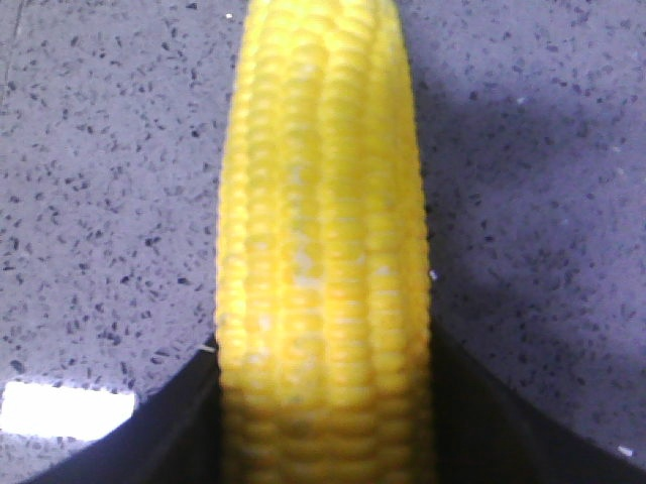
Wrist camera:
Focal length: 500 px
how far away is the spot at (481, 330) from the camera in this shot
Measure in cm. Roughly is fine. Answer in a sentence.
From the lens, the spot at (481, 330) is about 13 cm away.
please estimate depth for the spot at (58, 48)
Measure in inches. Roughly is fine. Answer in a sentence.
From the lens, the spot at (58, 48) is about 6 in away.
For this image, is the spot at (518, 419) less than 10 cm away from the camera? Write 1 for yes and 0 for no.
1
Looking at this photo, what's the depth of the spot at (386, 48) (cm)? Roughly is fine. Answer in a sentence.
From the viewpoint of this photo, the spot at (386, 48) is 10 cm away.
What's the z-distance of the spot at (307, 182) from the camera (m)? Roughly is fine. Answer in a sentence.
The spot at (307, 182) lies at roughly 0.09 m from the camera.
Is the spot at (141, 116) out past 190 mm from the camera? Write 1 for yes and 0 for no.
0
